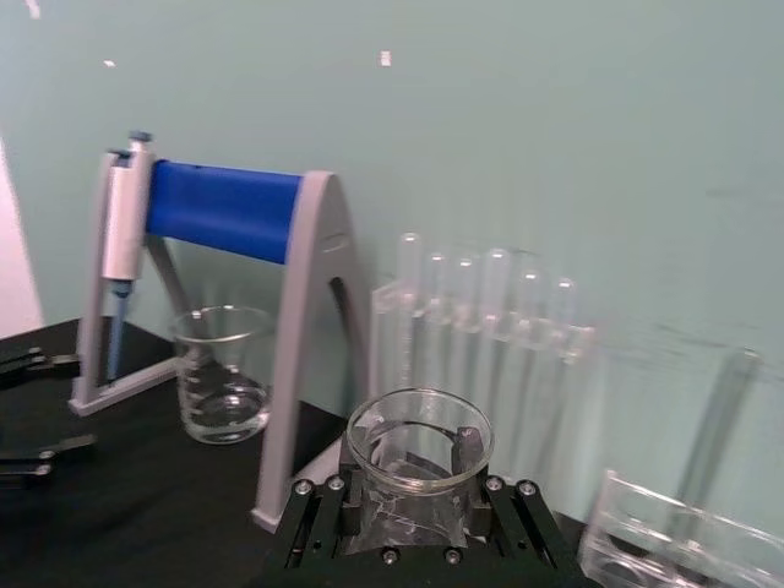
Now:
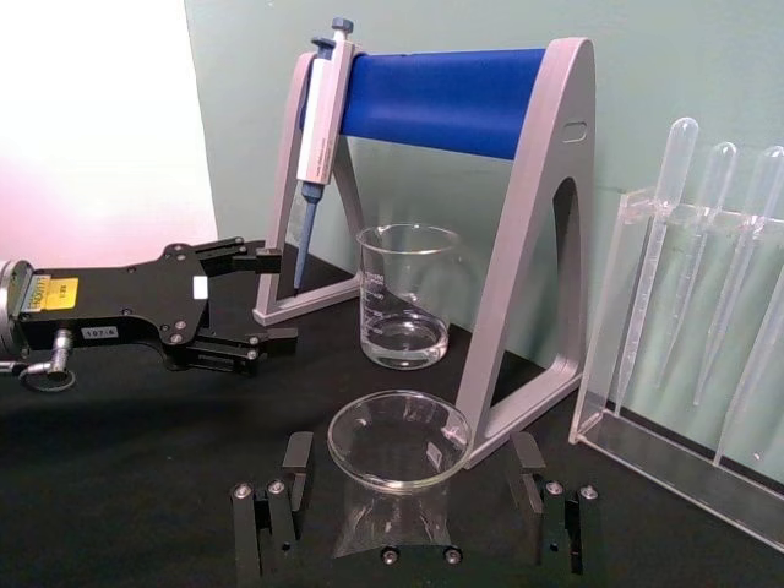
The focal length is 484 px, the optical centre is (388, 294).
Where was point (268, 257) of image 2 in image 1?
[66, 365]
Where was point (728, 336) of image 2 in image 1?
[475, 388]
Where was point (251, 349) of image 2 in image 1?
[45, 463]
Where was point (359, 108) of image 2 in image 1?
[161, 210]
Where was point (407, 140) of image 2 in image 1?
[204, 242]
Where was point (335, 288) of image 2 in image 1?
[159, 368]
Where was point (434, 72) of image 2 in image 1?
[221, 186]
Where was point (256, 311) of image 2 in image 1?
[73, 402]
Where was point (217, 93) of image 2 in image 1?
[29, 167]
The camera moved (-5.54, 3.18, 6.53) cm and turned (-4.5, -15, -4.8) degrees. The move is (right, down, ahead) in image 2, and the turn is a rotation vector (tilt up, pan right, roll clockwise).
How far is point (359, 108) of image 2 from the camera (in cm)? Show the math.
Same point in image 1: (161, 210)
Lens distortion: small
Without the rotation = (161, 210) rotated by (4.5, 15, 4.8) degrees = (308, 166)
Shift in y = 166 - 108 = 58 px
Pixels from centre = 166 - 294 = -128 px
Depth = (focal length · move down - pixels from centre · move ahead) / shift = (484 · 3.18 - (-128) · 6.53) / 58 = (1539.12 - (-835.84)) / 58 = 2374.96 / 58 = 40.9 cm
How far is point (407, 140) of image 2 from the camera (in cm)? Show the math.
Same point in image 1: (204, 242)
Lens distortion: small
Without the rotation = (204, 242) rotated by (4.5, 15, 4.8) degrees = (343, 198)
Shift in x = 343 - 407 = -64 px
Pixels from centre = 343 - 388 = -45 px
Depth = (focal length · move right - pixels from centre · move ahead) / shift = (484 · (-5.54) - (-45) · 6.53) / (-64) = (-2681.36 - (-293.85)) / (-64) = -2387.51 / (-64) = 37.3 cm
